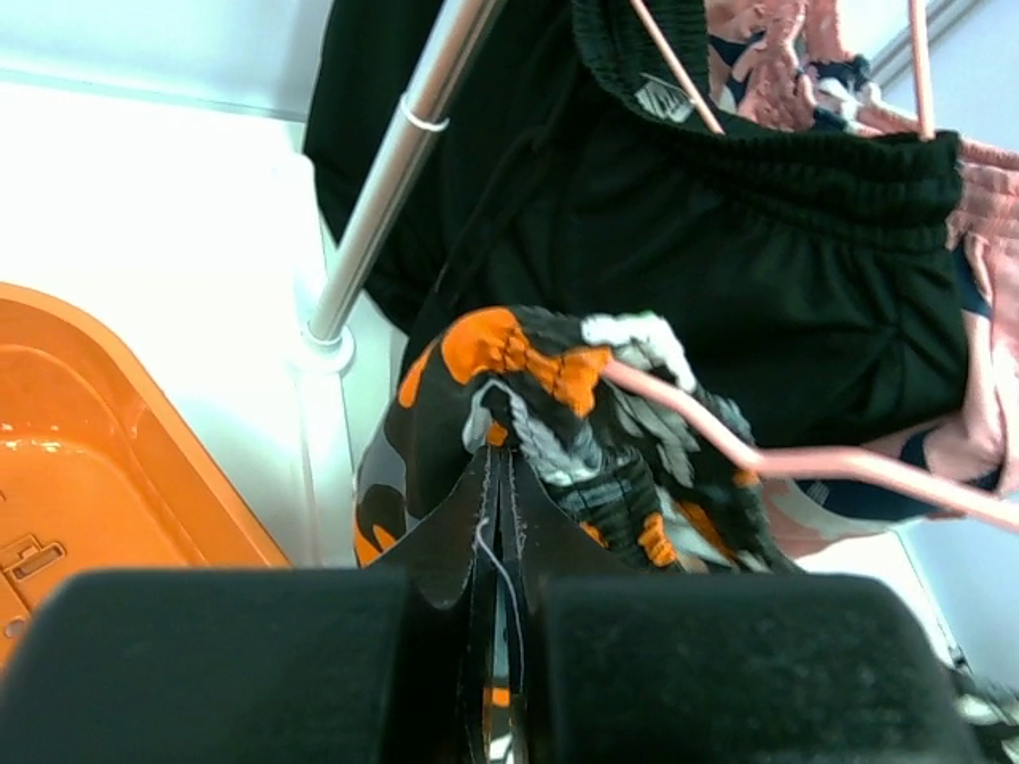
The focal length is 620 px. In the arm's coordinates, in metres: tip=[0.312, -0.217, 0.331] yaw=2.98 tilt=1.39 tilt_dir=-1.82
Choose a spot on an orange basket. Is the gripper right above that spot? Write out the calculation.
Orange basket: pixel (112, 484)
Going straight down, the gripper lands at: (309, 632)
Offset right in the image ≈ -0.133 m
Offset up in the image ≈ 0.075 m
Image right, in the arm's axes = (cos(yaw), sin(yaw)) = (cos(2.98), sin(2.98)) = (-0.987, 0.161)
Image up, in the arm's axes = (-sin(yaw), cos(yaw)) = (-0.161, -0.987)
Move = offset right × image right + offset up × image up = -0.133 × (-0.987, 0.161) + 0.075 × (-0.161, -0.987) = (0.119, -0.095) m
Target = tip + move = (0.312, -0.217) + (0.119, -0.095) = (0.431, -0.312) m
Distance to move = √(0.119² + (-0.095)²) = 0.152 m
Lined up (within 0.02 m)? 0.152 ≥ 0.02, so no
